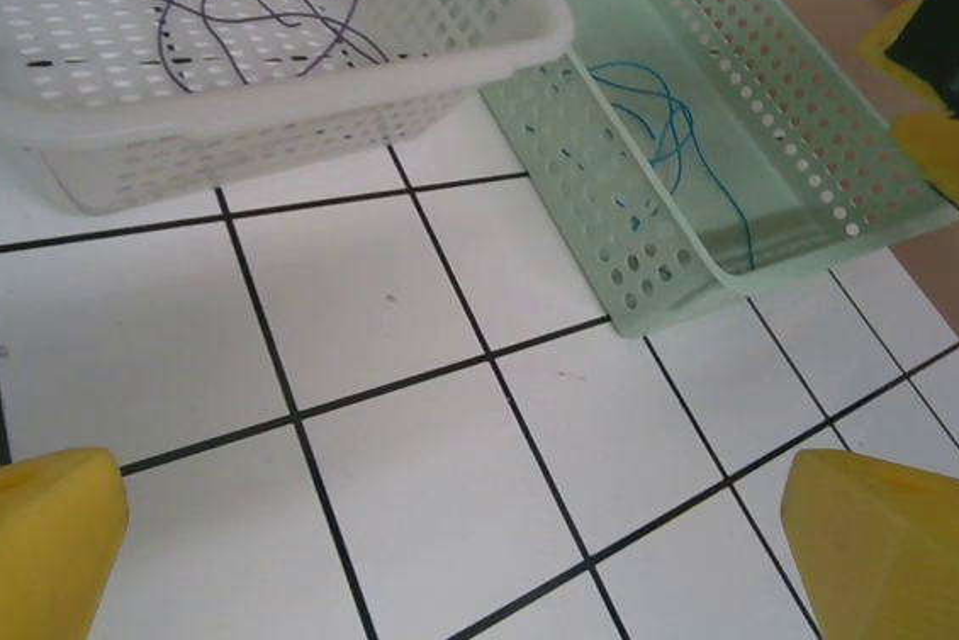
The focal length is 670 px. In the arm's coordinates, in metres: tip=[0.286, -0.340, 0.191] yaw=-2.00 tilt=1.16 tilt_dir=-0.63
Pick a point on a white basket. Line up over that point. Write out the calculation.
White basket: at (245, 97)
Where the gripper would land: (231, 635)
Gap right in the picture ≈ -0.040 m (as if seen from straight overhead; perspective puts the point's pixel right of the landing spot)
Gap up in the picture ≈ 0.139 m
Picture right, in the arm's axes = (cos(yaw), sin(yaw)) = (cos(-2.00), sin(-2.00)) = (-0.416, -0.909)
Picture up, in the arm's axes = (-sin(yaw), cos(yaw)) = (0.909, -0.416)
Move = gap right · picture right + gap up · picture up = -0.040 · (-0.416, -0.909) + 0.139 · (0.909, -0.416) = (0.143, -0.021) m
Goal = tip + move = (0.286, -0.340) + (0.143, -0.021) = (0.429, -0.361) m
Distance to move = √(0.143² + (-0.021)²) = 0.145 m
Lined up already (within 0.02 m)? 0.145 ≥ 0.02, so no
